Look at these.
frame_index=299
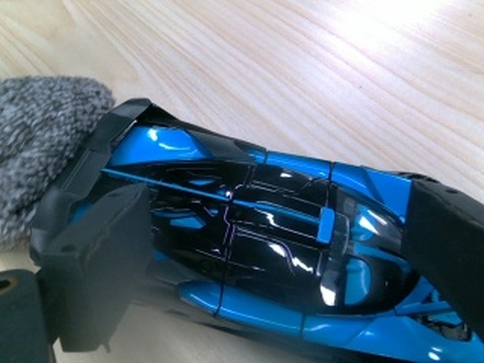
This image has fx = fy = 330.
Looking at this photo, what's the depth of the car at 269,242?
3.9 inches
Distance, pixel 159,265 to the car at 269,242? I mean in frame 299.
1.3 inches
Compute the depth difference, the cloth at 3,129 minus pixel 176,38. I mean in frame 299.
-3.8 inches
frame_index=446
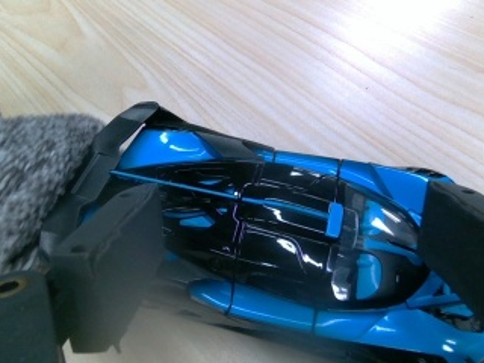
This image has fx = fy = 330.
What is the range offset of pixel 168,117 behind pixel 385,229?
1.5 inches
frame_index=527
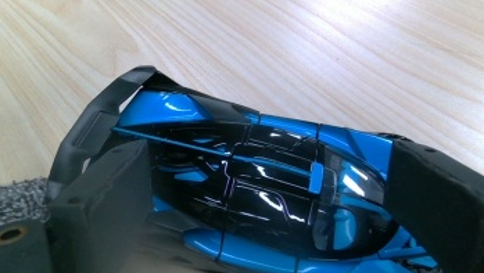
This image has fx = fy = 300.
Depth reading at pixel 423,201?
2.9 inches
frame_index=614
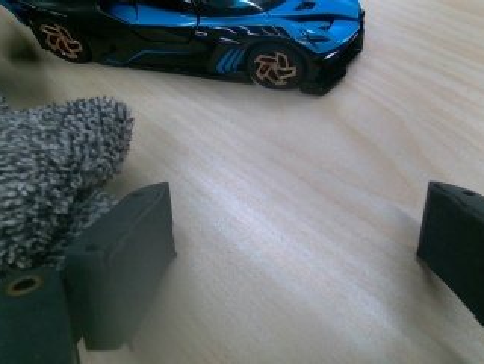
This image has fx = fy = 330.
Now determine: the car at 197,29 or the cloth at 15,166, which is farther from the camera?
the car
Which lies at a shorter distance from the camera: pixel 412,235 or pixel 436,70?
pixel 412,235
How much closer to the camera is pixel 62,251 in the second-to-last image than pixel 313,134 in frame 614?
2.5 inches
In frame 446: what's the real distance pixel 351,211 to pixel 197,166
2.1 inches
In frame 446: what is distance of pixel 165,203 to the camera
4.3 inches
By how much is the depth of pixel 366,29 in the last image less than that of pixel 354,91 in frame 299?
1.0 inches
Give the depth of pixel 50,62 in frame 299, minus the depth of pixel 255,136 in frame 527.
3.2 inches
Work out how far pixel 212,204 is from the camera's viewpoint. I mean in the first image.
4.2 inches
